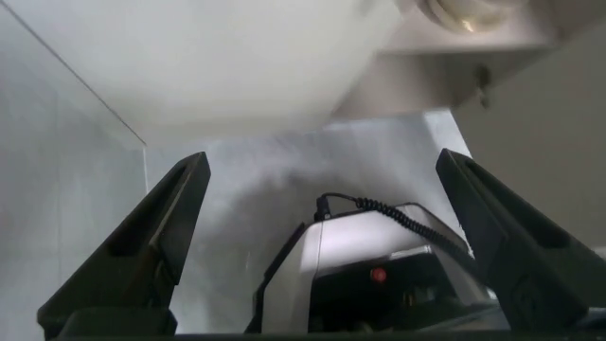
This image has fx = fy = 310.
**Which is further off, pixel (18, 145) or pixel (173, 19)?**
pixel (18, 145)

**Which is further off, pixel (64, 68) or pixel (244, 314)?**
pixel (244, 314)

**Which is further off, pixel (318, 152) or pixel (45, 263)?**
pixel (318, 152)

